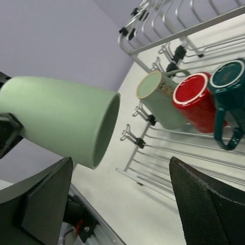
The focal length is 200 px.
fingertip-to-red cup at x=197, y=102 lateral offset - Right: 0.13 m
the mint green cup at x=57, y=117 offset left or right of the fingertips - Left: 0.05 m
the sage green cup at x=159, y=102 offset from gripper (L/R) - Right: 0.08 m
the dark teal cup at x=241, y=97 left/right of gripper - Right
